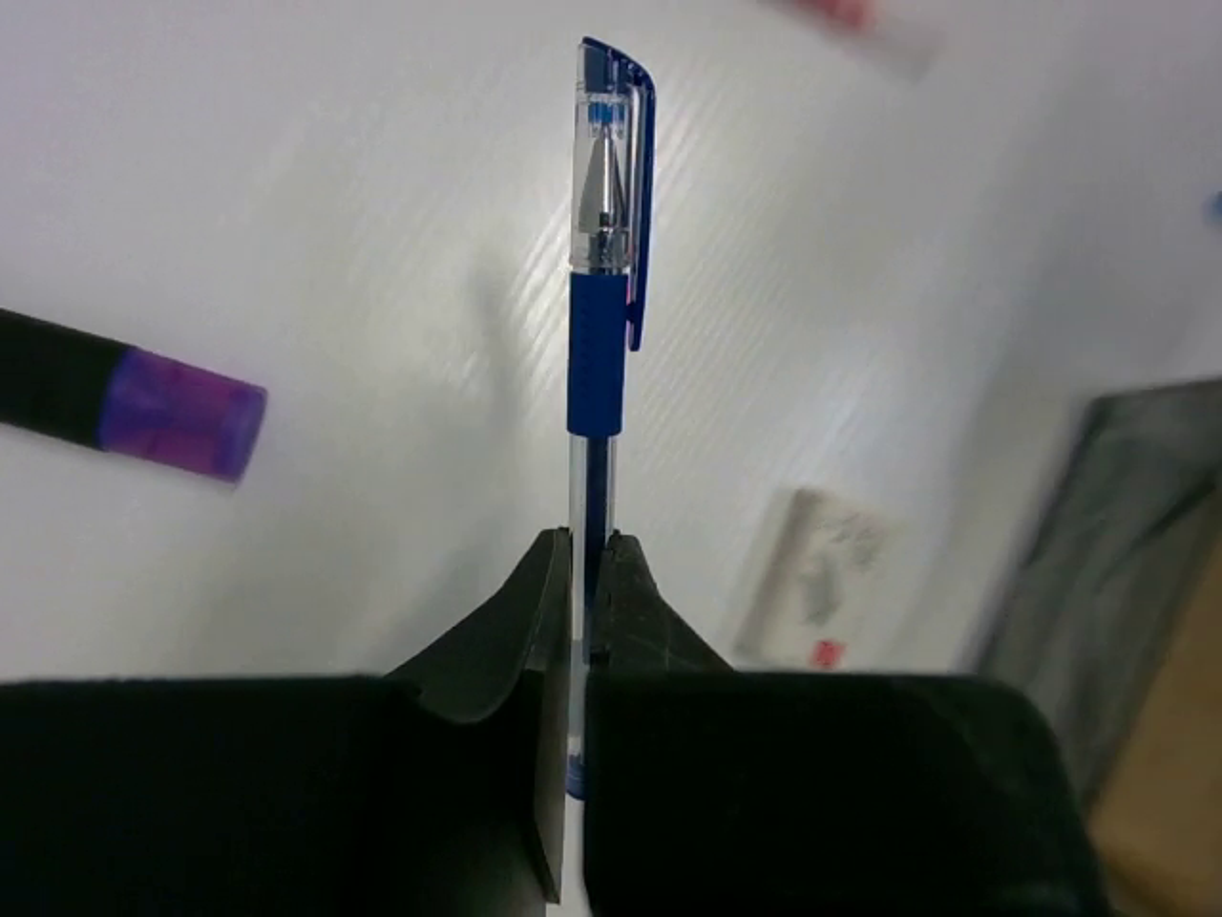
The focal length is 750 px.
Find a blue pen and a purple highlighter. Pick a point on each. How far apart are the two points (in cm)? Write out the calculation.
Blue pen: pixel (613, 148), depth ≈ 11.7 cm
Purple highlighter: pixel (79, 386), depth ≈ 17.9 cm
Difference in the image plane ≈ 13.3 cm
Depth difference = 17.9 - 11.7 = 6.2 cm
Total distance = sqrt(difference in the image plane^2 + depth difference^2) = sqrt(13.3^2 + 6.2^2) = 14.7 cm
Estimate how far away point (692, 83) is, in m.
0.227
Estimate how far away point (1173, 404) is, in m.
0.235
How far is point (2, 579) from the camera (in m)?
0.189
